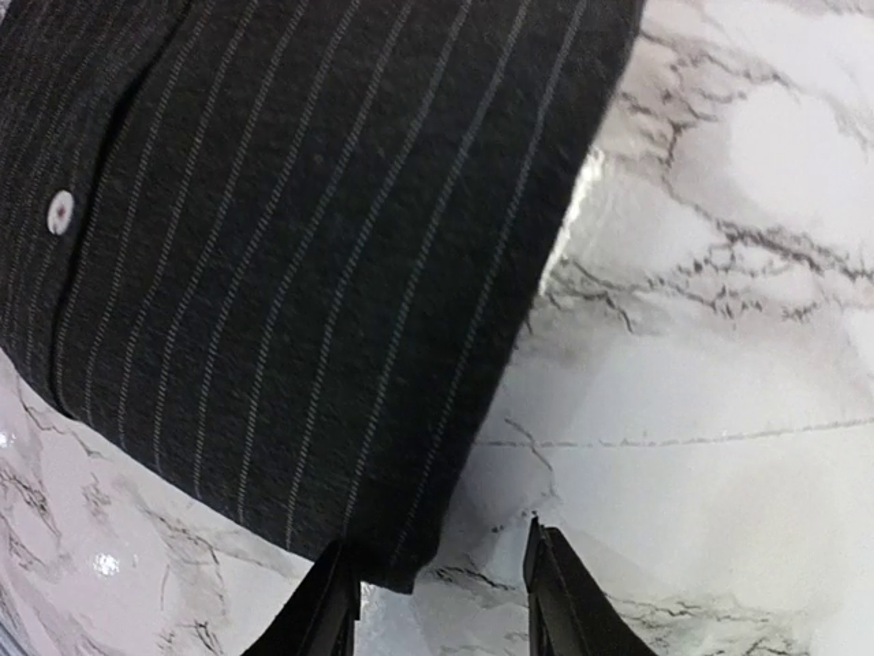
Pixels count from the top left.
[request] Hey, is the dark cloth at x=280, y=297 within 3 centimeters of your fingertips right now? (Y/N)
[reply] N
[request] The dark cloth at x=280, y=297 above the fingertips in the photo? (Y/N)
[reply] Y
